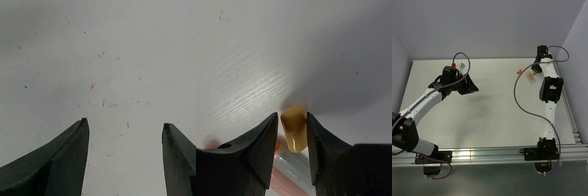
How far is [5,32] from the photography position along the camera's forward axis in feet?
0.903

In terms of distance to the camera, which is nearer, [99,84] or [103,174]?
[99,84]

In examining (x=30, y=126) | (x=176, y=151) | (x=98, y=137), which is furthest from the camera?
(x=98, y=137)

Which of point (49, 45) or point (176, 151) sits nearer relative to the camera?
point (176, 151)

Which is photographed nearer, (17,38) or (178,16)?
(17,38)

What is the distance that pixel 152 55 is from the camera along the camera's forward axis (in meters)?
0.384

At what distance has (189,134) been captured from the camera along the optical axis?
1.512 feet

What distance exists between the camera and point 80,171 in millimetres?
134

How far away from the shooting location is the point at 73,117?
33.1 centimetres

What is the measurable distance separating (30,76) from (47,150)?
0.201 metres

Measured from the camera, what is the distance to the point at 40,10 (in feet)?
0.949

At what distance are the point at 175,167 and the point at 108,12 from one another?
0.871ft

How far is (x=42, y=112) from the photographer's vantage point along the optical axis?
30.9 cm

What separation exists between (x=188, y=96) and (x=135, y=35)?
0.477 ft

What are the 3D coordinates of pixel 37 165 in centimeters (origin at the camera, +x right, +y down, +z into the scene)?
(-1.8, 2.0, 9.1)

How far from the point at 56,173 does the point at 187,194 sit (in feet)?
0.137

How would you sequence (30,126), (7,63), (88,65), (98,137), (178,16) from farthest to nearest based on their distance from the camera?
1. (178,16)
2. (98,137)
3. (88,65)
4. (30,126)
5. (7,63)

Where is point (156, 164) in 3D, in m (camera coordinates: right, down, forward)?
(0.088, 0.100, 0.427)

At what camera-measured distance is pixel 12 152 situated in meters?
0.299

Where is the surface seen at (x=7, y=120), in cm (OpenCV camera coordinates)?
(-8.6, 2.2, 29.1)

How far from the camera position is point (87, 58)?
0.328 meters

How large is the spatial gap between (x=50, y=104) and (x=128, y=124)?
4.55 inches

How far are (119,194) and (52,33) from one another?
230 millimetres
